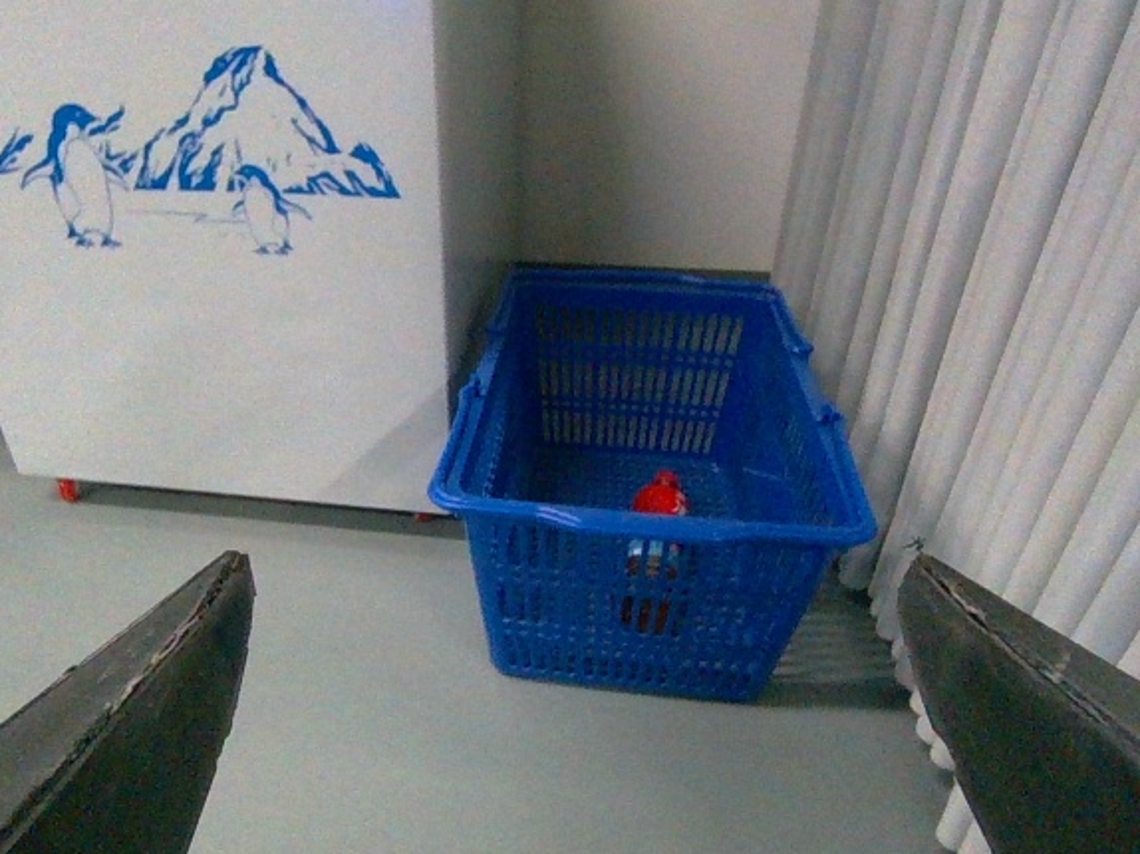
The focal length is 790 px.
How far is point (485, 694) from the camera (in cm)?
74.3
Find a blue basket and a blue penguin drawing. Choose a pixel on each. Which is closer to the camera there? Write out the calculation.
Blue basket: at (612, 378), depth ≈ 99.2 cm
Blue penguin drawing: at (263, 203), depth ≈ 69.6 cm
Comparison: 69.6 < 99.2
Closer to the camera: blue penguin drawing
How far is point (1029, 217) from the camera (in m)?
0.517
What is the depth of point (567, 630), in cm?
71.3
